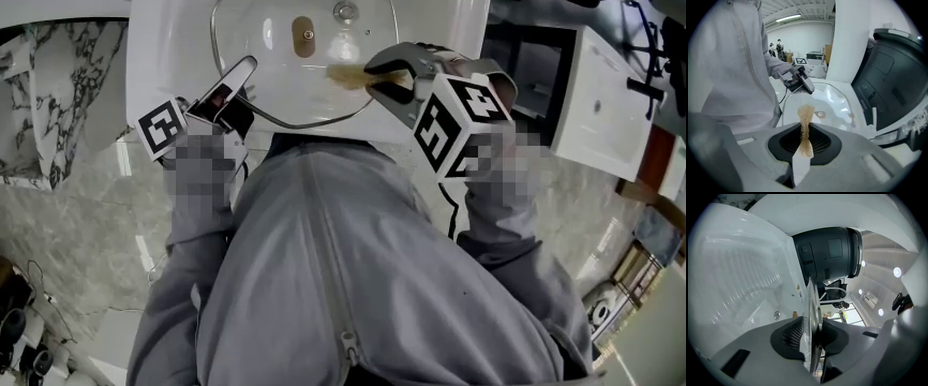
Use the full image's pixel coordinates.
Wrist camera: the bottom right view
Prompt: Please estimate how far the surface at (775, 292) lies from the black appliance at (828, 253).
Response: 49.4 cm.

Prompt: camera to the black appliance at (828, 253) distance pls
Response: 41.5 cm.

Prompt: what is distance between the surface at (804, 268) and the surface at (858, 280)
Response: 658.9 cm.

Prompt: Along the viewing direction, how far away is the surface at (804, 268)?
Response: 50.7 cm.

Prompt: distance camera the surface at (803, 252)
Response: 42.4 cm.

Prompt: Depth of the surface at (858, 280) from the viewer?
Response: 464.0 cm.

